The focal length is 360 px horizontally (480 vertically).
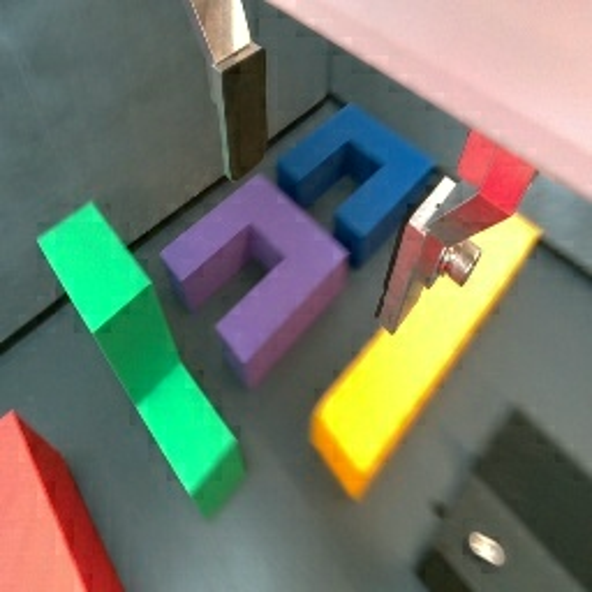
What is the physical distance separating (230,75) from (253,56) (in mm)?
12

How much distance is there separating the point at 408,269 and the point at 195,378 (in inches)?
7.09

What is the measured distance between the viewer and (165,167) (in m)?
0.317

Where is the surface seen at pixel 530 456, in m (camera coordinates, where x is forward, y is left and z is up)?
(0.200, -0.135, -0.066)

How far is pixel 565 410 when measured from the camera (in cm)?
24.2

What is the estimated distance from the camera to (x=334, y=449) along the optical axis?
20.7 cm

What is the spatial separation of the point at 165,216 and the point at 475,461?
0.276 metres

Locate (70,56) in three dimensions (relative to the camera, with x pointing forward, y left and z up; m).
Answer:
(0.273, 0.166, 0.138)

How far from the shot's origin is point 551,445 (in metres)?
0.194

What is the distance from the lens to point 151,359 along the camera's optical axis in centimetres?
19.1

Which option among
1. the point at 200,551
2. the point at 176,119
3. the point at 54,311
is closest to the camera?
the point at 200,551

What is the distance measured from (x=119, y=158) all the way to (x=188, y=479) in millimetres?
214

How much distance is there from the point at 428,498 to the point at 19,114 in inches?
13.42

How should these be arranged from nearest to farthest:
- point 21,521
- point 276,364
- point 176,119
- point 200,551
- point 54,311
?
1. point 21,521
2. point 200,551
3. point 276,364
4. point 54,311
5. point 176,119

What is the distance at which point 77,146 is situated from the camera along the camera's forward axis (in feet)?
0.922

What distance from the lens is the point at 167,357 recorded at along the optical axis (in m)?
0.200

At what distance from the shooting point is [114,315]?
0.160 meters

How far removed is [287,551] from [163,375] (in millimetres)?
103

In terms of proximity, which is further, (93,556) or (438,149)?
(438,149)

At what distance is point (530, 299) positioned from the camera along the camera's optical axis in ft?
0.933

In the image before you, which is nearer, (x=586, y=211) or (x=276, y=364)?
(x=276, y=364)

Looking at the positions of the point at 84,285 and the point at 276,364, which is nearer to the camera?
the point at 84,285

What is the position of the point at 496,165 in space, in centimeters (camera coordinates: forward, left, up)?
(9.2, -5.3, 2.6)
